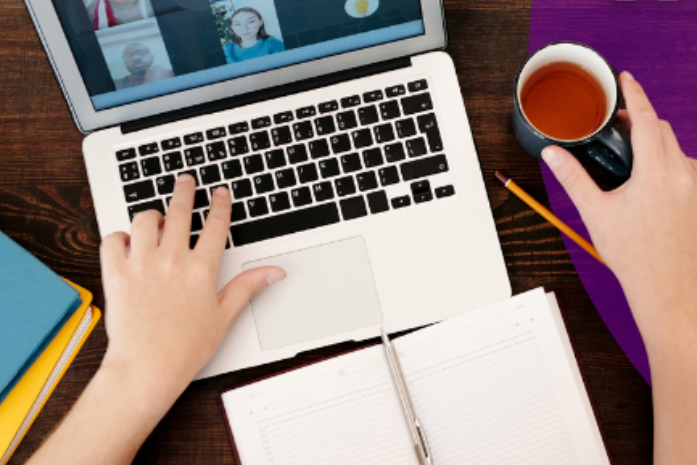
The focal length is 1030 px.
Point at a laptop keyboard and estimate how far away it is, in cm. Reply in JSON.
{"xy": [301, 163], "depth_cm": 83.8}
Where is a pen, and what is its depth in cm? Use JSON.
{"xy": [409, 411], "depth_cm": 80.9}
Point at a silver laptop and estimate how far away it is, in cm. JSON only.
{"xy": [282, 94], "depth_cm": 85.1}
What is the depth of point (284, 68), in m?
0.83
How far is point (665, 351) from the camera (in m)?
0.81
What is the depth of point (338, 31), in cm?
81.1
